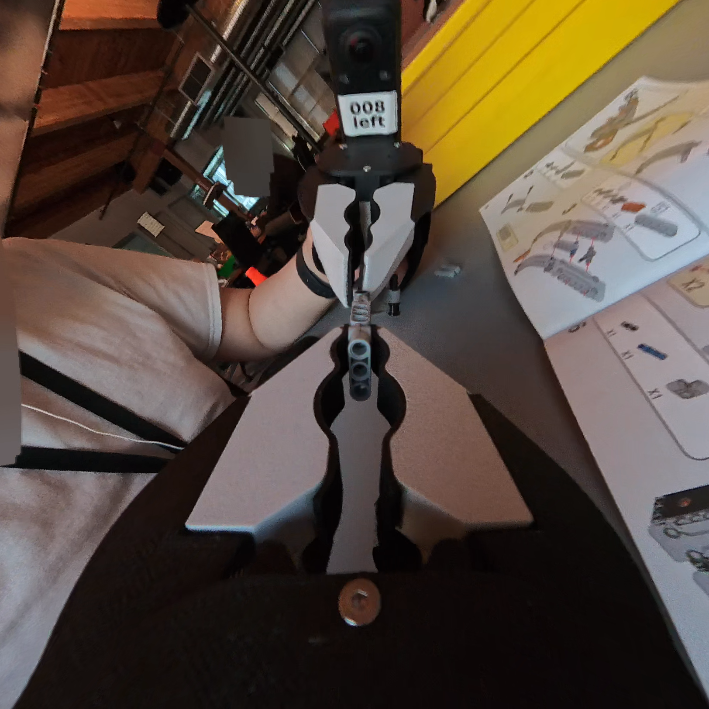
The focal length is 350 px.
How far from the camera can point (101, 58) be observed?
4.471 metres

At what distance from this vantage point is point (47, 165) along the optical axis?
474.9 cm

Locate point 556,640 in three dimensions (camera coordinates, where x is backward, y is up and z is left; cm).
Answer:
(-4.5, -3.8, -2.7)

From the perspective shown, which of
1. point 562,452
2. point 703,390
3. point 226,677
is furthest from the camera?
point 562,452

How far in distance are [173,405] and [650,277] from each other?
37.7 cm

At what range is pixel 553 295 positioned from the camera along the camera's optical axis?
0.159 metres

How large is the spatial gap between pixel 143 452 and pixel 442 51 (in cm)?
42.0

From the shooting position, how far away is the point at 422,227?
0.871 feet

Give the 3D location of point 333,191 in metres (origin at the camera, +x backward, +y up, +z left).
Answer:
(-0.227, 0.105, 0.013)

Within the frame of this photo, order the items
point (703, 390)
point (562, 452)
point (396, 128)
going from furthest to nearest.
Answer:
1. point (396, 128)
2. point (562, 452)
3. point (703, 390)

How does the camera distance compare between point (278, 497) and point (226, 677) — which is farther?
point (278, 497)

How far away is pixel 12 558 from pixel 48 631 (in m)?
0.054

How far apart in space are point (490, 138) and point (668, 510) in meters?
0.337

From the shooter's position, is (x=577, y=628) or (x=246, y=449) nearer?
(x=577, y=628)

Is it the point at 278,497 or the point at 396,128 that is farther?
the point at 396,128

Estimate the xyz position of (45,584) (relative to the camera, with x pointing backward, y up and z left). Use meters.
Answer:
(-0.241, -0.154, 0.207)

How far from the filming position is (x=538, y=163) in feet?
0.870

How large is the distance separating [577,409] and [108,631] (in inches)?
5.48

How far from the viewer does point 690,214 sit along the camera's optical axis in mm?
131

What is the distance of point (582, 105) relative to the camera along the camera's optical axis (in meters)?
0.270

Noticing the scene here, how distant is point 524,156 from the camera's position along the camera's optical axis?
293 millimetres

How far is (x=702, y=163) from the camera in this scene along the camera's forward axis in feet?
0.439

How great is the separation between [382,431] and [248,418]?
137mm
